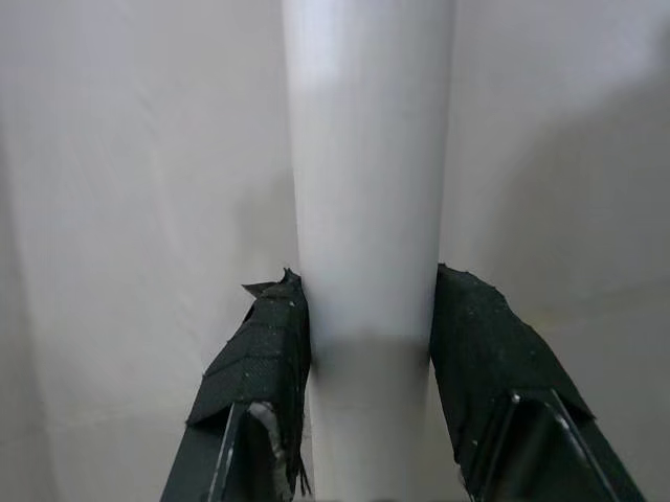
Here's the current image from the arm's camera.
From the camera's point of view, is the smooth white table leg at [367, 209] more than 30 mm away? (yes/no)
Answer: Yes
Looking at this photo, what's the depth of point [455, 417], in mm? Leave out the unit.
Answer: 77
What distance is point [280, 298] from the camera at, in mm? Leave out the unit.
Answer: 84
